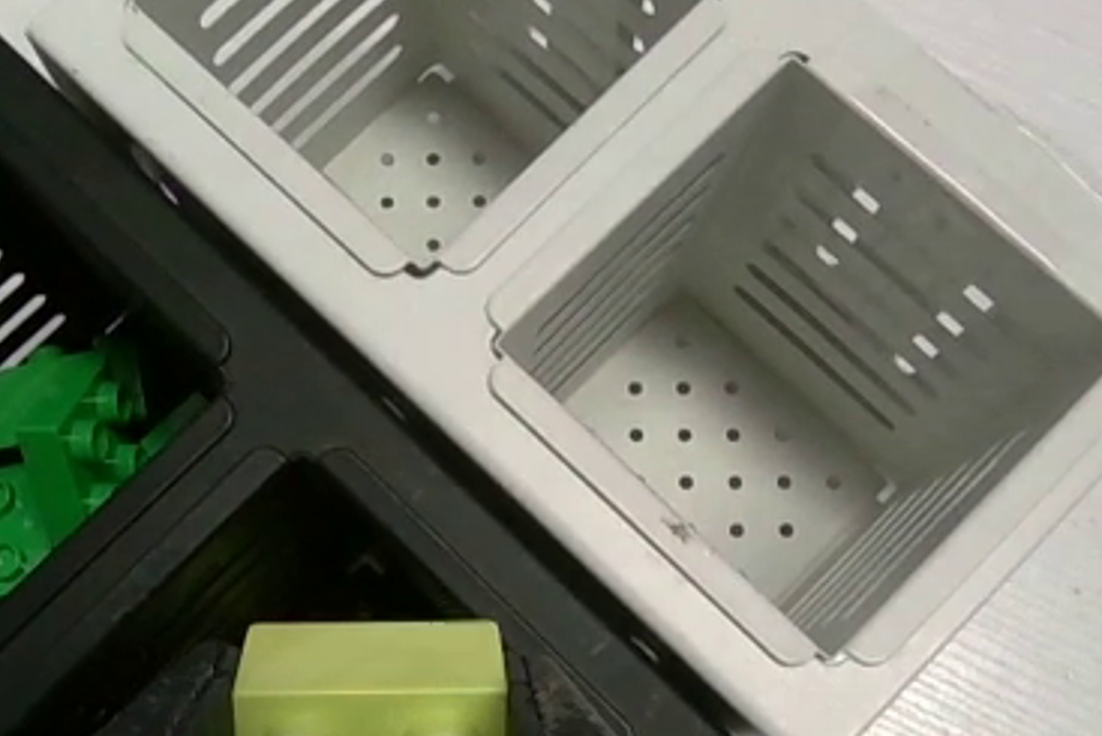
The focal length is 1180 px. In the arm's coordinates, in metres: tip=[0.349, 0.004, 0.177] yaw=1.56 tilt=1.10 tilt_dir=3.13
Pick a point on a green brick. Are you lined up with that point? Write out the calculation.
Green brick: pixel (370, 728)
Going straight down, the gripper lands at: (376, 678)
Offset right in the image: about 0.001 m
Offset up in the image: about -0.007 m
Image right, in the arm's axes = (cos(yaw), sin(yaw)) = (cos(1.56), sin(1.56)) = (0.011, 1.000)
Image up, in the arm's axes = (-sin(yaw), cos(yaw)) = (-1.000, 0.011)
Move = offset right * image right + offset up * image up = 0.001 * (0.011, 1.000) + (-0.007) * (-1.000, 0.011) = (0.007, 0.001) m
Goal = tip + move = (0.349, 0.004) + (0.007, 0.001) = (0.356, 0.005) m
Distance to move = sqrt(0.007^2 + 0.001^2) = 0.007 m
Lined up (within 0.02 m)? 0.007 < 0.02, so yes
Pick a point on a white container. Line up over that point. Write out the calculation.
White container: pixel (791, 331)
Going straight down, the gripper lands at: (376, 678)
Offset right in the image: about 0.093 m
Offset up in the image: about 0.094 m
Image right, in the arm's axes = (cos(yaw), sin(yaw)) = (cos(1.56), sin(1.56)) = (0.011, 1.000)
Image up, in the arm's axes = (-sin(yaw), cos(yaw)) = (-1.000, 0.011)
Move = offset right * image right + offset up * image up = 0.093 * (0.011, 1.000) + 0.094 * (-1.000, 0.011) = (-0.093, 0.094) m
Goal = tip + move = (0.349, 0.004) + (-0.093, 0.094) = (0.256, 0.098) m
Distance to move = sqrt((-0.093)^2 + 0.094^2) = 0.132 m
Lined up before moving (within 0.02 m)? 0.132 >= 0.02, so no
